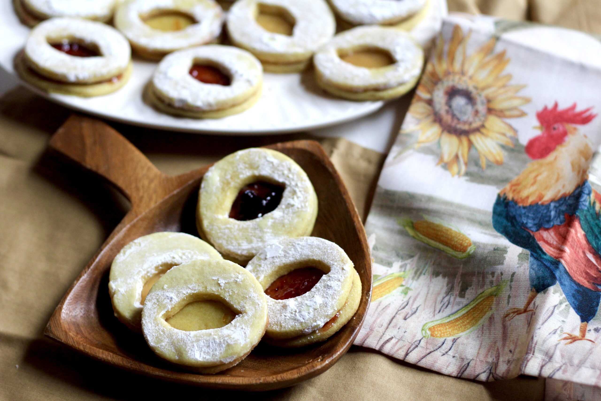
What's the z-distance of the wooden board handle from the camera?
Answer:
0.408 m
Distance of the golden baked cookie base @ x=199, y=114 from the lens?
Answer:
0.432 m
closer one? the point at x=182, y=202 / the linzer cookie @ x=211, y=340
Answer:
the linzer cookie @ x=211, y=340
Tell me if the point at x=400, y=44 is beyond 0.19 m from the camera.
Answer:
yep
